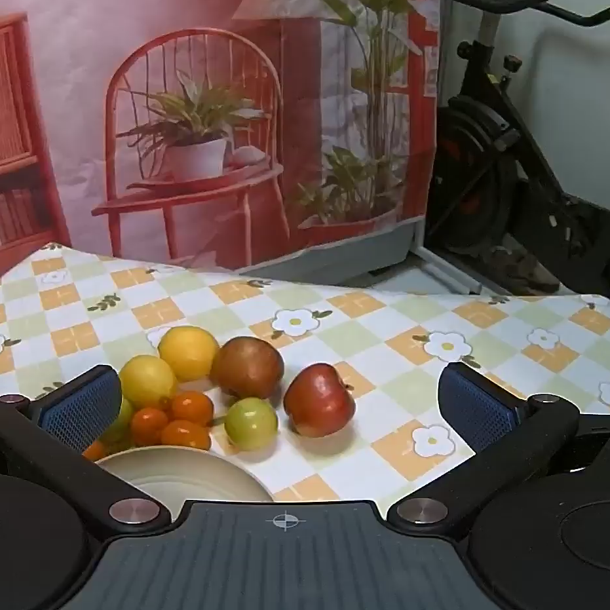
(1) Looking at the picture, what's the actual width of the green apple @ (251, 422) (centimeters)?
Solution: 4.7 cm
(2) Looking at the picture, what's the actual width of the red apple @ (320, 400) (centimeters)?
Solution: 5.7 cm
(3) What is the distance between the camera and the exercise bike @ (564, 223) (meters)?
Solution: 1.040 m
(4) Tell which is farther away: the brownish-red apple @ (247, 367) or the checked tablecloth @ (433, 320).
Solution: the checked tablecloth
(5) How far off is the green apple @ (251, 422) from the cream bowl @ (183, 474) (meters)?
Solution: 0.073 m
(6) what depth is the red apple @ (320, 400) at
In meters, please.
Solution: 0.400 m
